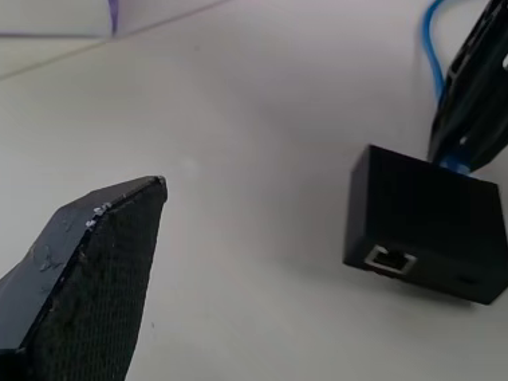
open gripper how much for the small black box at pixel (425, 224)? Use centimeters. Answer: 5.6cm
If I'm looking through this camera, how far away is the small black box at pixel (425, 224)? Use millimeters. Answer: 182mm
